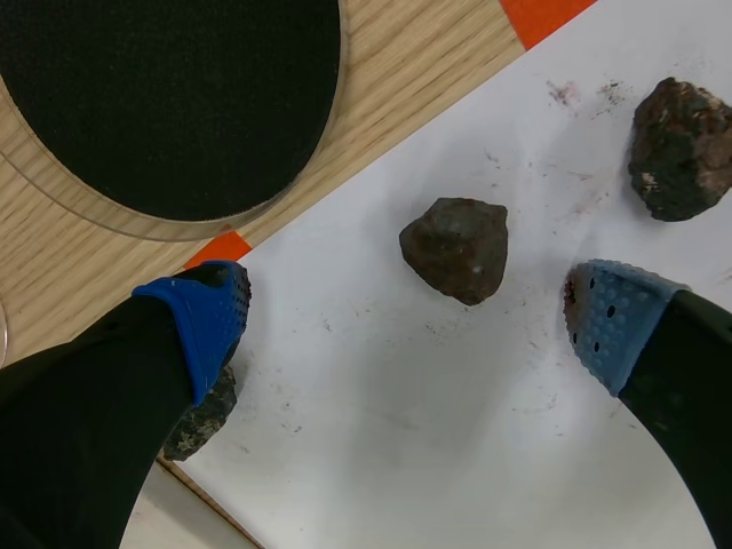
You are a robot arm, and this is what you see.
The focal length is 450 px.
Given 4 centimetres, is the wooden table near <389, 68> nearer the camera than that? No.
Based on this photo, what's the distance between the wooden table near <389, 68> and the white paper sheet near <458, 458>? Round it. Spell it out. Twelve centimetres.
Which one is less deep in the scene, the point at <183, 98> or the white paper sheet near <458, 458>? The point at <183, 98>.
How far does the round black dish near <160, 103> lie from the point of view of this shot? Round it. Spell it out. Eleven centimetres.
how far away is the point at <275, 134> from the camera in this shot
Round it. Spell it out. Eleven centimetres.
